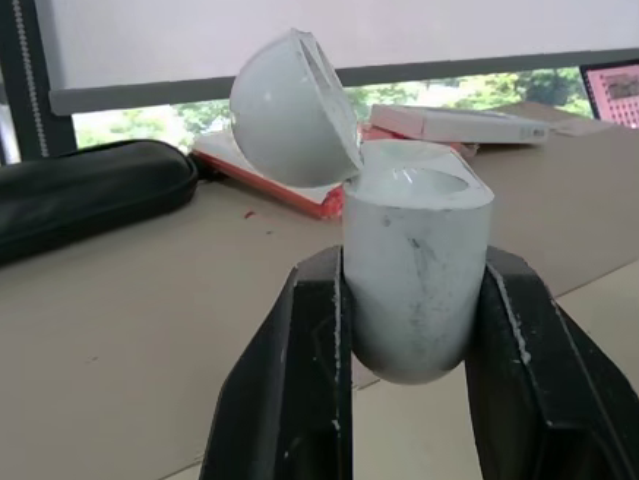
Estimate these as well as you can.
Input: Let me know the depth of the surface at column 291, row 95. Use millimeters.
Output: 74 mm.
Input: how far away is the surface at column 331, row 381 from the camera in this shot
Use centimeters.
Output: 6.4 cm.
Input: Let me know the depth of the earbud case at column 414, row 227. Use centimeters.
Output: 7.2 cm.
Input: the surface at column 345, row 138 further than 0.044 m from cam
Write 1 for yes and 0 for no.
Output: 1
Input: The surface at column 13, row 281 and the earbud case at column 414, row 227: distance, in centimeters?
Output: 34.7 cm.
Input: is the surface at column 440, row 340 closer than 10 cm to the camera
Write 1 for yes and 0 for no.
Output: 1
